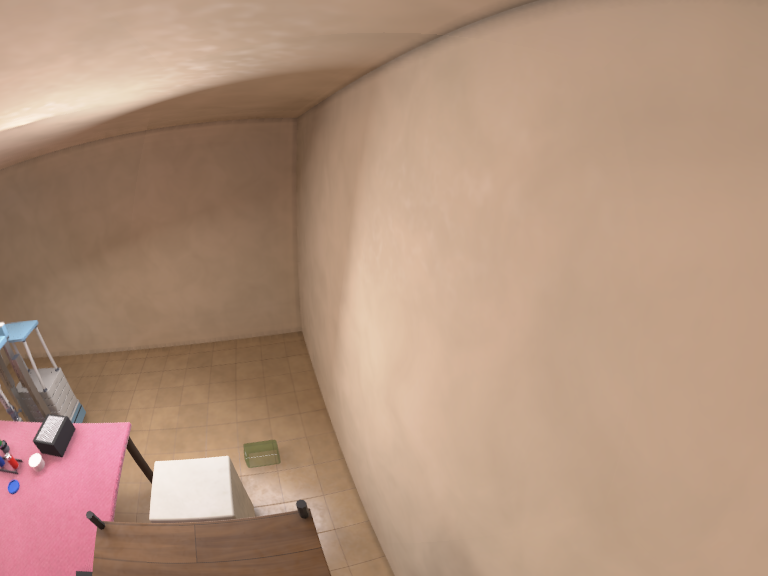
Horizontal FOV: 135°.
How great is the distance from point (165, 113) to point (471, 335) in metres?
2.286

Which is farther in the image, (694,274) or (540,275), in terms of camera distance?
(540,275)

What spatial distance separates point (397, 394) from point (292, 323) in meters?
3.070

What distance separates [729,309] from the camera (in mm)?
198

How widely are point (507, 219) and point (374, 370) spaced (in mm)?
964

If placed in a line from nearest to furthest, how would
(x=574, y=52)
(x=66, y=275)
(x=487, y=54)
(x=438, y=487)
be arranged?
(x=574, y=52)
(x=487, y=54)
(x=438, y=487)
(x=66, y=275)

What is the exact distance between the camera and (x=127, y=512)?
147.3 cm

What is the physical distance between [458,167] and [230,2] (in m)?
0.573

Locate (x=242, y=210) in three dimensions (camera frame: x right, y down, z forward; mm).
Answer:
(-1501, -822, 3163)

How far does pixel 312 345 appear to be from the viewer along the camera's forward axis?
320.2cm

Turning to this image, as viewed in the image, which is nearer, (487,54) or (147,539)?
(487,54)

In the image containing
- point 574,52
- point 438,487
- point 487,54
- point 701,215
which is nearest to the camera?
point 701,215

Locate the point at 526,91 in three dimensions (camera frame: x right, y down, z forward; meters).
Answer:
(0.231, -0.319, 0.426)

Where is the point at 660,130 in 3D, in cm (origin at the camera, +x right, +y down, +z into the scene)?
(31.5, -18.0, 24.4)

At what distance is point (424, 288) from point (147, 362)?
3766 mm

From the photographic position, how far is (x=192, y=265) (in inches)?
124.97

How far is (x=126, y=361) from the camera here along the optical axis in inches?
118.53

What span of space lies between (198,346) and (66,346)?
2.045 metres

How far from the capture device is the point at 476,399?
26.20 inches

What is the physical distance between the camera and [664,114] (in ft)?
0.764

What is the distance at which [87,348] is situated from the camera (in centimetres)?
293.2

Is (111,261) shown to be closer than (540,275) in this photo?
No

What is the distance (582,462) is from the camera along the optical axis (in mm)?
391
